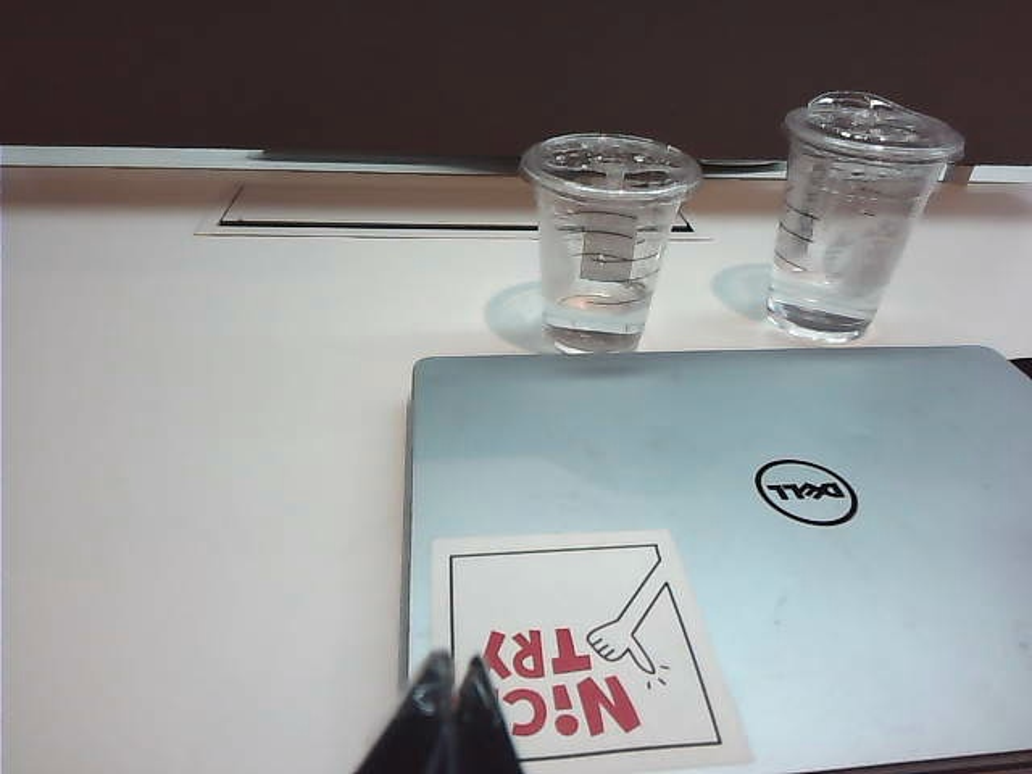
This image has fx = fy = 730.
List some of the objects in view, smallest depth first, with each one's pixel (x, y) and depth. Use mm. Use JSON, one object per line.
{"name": "silver dell laptop", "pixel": [850, 528], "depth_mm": 288}
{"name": "clear plastic cup", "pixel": [608, 205], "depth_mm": 363}
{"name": "clear plastic cup", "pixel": [863, 168], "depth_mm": 392}

